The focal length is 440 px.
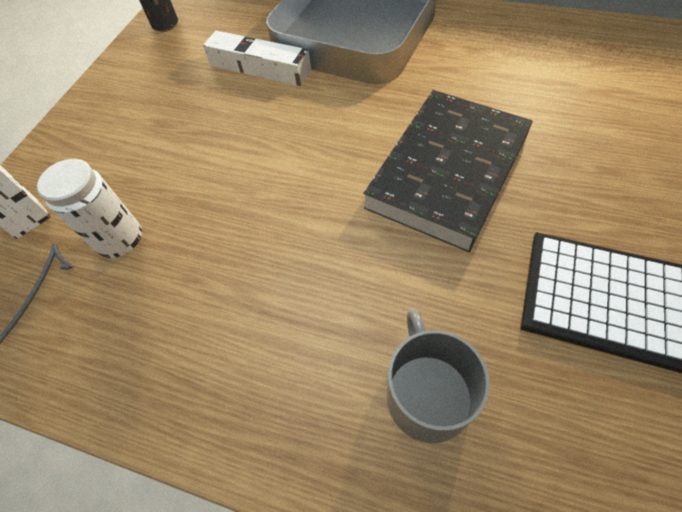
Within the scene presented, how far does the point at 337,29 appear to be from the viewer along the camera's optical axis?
79.9 cm

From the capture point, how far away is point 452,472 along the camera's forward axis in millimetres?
426

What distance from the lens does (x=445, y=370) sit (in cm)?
47.2

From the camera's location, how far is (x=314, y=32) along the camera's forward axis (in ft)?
2.618

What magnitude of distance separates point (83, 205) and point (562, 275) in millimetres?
550

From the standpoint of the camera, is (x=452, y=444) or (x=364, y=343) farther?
(x=364, y=343)

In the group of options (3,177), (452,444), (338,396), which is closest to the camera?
(452,444)

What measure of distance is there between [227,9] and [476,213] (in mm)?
667

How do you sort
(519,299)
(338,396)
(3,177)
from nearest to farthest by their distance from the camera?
1. (338,396)
2. (519,299)
3. (3,177)

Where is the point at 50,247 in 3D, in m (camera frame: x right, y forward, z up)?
(-0.396, 0.596, 0.012)

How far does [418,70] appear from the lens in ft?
2.397

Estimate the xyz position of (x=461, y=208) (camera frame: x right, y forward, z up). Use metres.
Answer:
(0.150, 0.543, 0.059)

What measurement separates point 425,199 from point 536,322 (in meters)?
0.195

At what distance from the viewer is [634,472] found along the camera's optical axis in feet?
1.363

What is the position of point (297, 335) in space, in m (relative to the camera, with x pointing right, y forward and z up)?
(-0.051, 0.508, -0.093)

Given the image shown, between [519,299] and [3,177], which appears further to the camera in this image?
[3,177]

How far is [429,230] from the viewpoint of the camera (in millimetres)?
559

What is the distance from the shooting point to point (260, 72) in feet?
2.427

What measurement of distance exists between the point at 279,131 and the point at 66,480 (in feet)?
3.887

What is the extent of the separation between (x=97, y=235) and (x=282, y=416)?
0.310 metres

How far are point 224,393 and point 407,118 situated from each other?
473mm

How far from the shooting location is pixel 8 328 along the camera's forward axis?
53.1 cm
